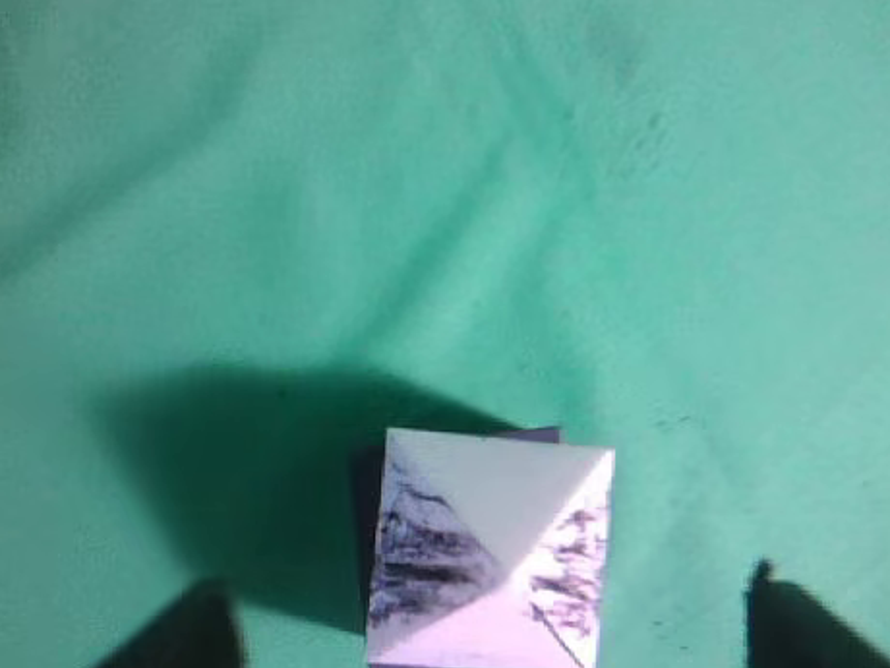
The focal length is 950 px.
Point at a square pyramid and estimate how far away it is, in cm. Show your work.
Location: (494, 523)
Opposite edges: (376, 546), (603, 567)
Size in the image = √((603 - 376)² + (567 - 546)²) = 228 px
True size ≈ 5.9 cm
Distance = focal length · true size / size in the image = 950 · 5.9 / 228 = 24.6 cm
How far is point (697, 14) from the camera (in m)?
0.376
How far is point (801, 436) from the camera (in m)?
0.356
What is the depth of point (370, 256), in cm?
35.0
